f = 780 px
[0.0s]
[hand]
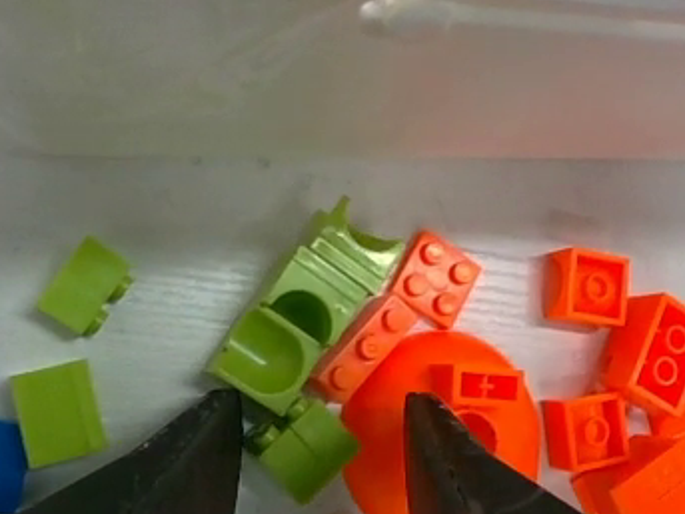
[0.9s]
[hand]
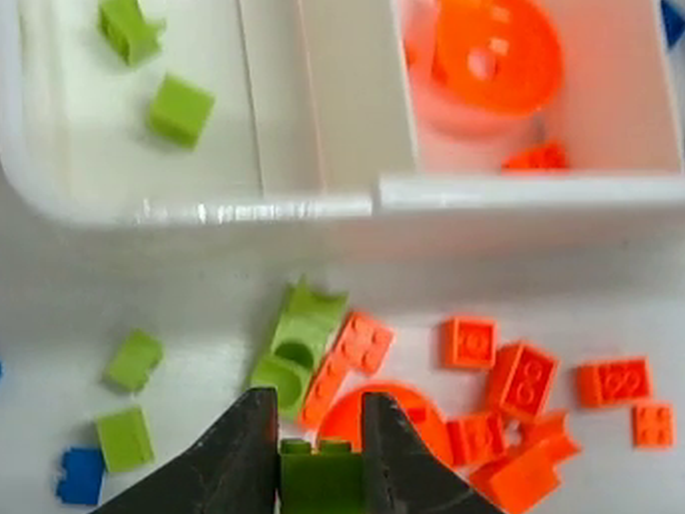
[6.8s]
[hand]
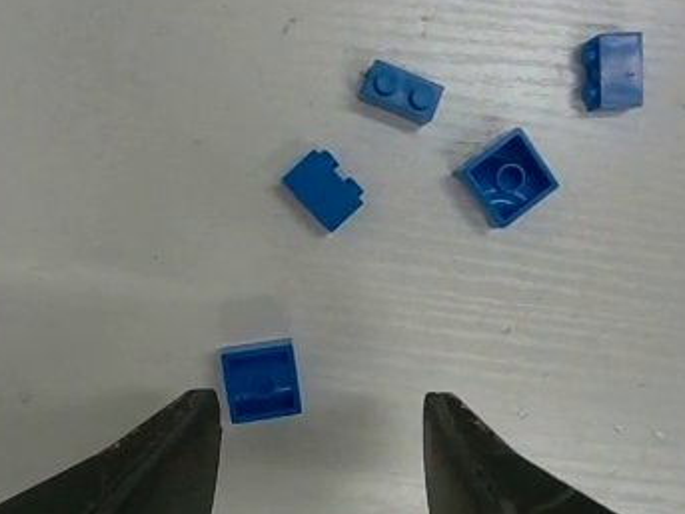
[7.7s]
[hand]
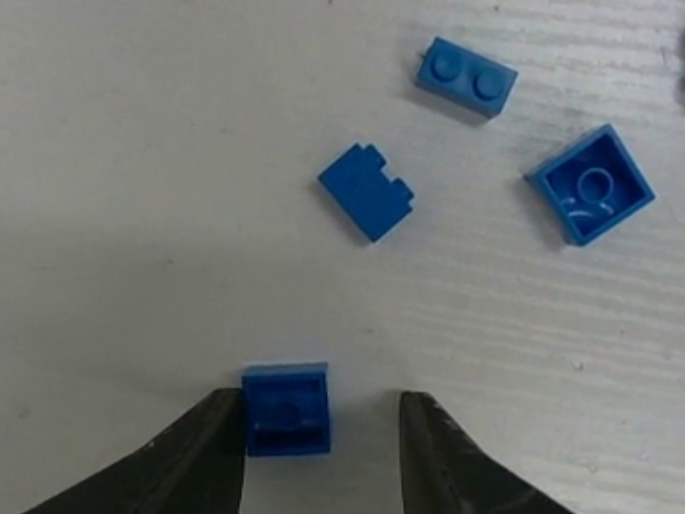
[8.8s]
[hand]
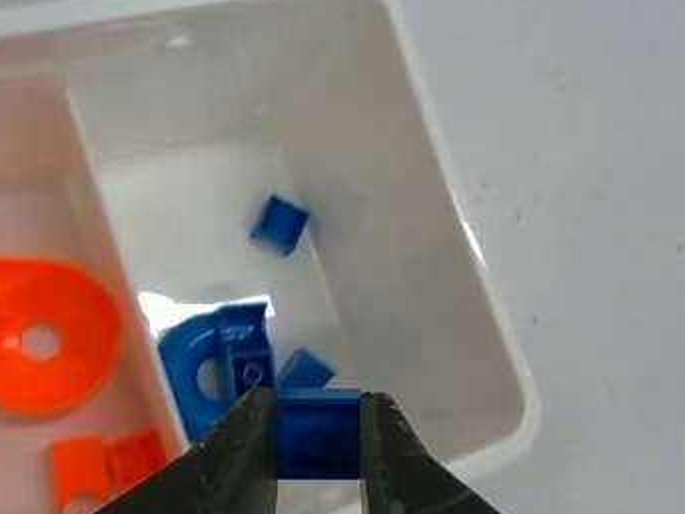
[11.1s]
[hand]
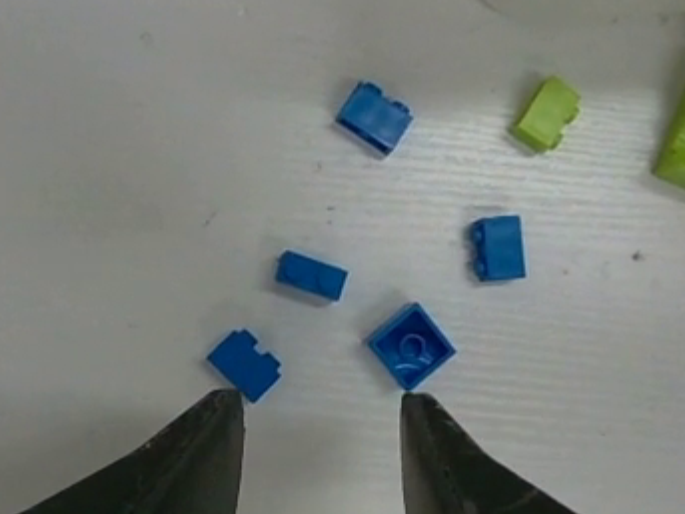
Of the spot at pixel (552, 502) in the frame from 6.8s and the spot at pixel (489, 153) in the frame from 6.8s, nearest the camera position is the spot at pixel (552, 502) in the frame from 6.8s.
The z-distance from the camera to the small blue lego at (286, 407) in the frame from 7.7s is 145 millimeters.
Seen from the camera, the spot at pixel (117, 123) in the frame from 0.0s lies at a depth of 125 millimeters.
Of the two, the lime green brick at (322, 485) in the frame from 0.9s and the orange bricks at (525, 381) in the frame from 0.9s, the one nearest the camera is the lime green brick.
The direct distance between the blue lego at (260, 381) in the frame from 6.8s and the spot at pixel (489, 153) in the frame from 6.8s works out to 69 millimeters.
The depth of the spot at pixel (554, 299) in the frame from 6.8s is 179 millimeters.
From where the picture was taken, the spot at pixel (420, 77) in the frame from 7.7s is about 138 millimeters away.
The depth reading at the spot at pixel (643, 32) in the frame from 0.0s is 96 millimeters.
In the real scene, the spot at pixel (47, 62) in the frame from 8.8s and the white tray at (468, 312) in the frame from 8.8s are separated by 128 millimeters, point to point.
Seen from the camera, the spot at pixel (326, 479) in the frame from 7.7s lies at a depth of 152 millimeters.
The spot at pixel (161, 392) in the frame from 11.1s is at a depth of 187 millimeters.
